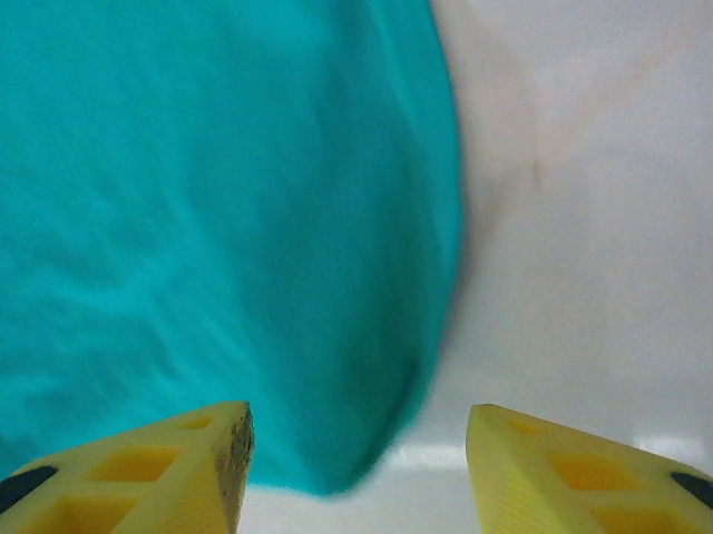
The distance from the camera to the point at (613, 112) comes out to 11.5 cm.
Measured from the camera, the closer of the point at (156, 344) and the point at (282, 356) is the point at (282, 356).
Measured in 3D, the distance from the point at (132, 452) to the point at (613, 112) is 13.4 cm.
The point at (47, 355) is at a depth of 20.8 cm.
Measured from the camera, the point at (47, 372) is 21.1 cm away.
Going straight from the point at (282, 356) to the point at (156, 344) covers 6.8 cm.
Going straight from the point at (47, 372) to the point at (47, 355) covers 0.9 cm.
